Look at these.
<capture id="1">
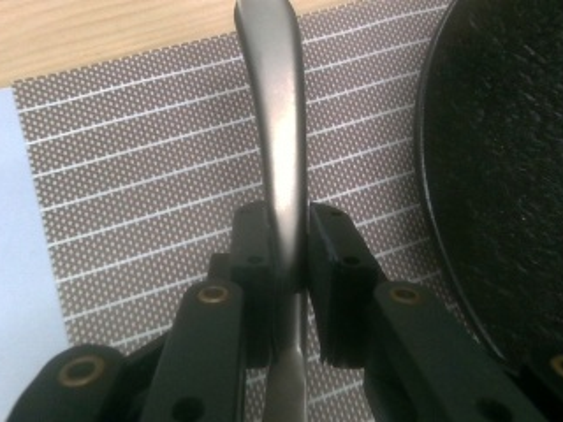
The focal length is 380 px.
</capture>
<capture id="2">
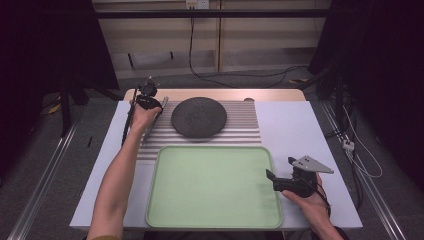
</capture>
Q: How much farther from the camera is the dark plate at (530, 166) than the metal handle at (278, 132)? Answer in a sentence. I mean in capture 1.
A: The distance from the camera to the dark plate at (530, 166) exceeds that to the metal handle at (278, 132) by 50 millimetres.
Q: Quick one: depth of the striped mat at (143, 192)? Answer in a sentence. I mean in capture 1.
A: The camera depth at the striped mat at (143, 192) is 132 millimetres.
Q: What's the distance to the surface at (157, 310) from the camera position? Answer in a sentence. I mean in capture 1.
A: The image puts the surface at (157, 310) at a depth of 125 millimetres.
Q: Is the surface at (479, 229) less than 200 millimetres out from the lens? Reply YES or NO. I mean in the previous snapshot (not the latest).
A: YES
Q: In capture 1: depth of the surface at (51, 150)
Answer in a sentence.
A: In camera coordinates, the surface at (51, 150) has a depth of 130 millimetres.
